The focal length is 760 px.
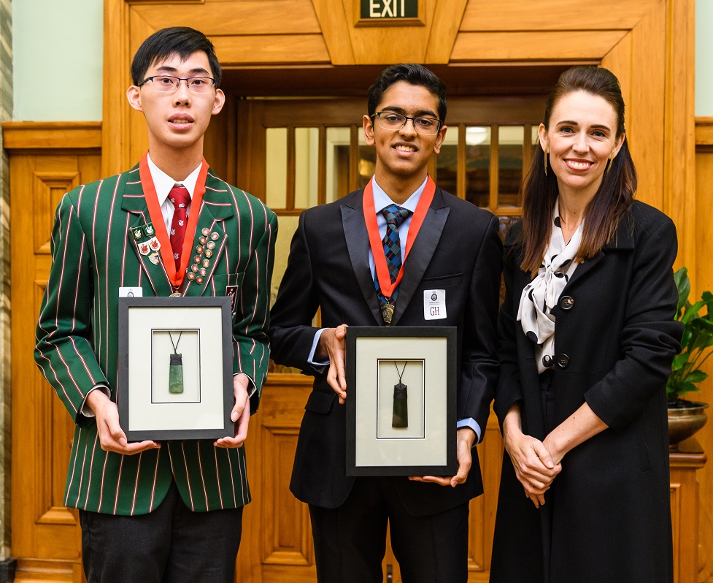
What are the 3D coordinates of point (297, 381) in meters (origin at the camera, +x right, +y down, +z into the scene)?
(-0.27, 0.41, 3.44)

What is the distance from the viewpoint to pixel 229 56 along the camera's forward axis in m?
3.23

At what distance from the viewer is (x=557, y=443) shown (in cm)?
185

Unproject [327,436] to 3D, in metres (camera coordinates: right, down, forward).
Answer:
(-0.08, 0.40, 2.09)

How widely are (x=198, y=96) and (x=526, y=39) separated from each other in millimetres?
1719

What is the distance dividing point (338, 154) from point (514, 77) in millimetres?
888

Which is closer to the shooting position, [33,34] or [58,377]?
[58,377]

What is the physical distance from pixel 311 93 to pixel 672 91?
1.59 m

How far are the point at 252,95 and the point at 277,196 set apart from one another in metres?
0.49

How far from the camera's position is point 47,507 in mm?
3459

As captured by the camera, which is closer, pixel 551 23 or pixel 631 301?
pixel 631 301

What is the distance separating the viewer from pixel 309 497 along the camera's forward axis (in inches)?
81.7

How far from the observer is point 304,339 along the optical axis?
2.13 m

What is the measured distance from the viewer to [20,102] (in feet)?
11.1

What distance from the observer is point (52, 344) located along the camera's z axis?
1.83 m

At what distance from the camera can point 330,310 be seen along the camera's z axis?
2.12 metres

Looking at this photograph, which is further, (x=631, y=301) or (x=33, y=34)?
(x=33, y=34)

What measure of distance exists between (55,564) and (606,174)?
9.72 feet

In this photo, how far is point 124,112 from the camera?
10.7 ft

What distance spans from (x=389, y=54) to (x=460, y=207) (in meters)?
1.25

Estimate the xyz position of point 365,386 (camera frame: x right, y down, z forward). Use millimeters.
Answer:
(23, 232, 1857)
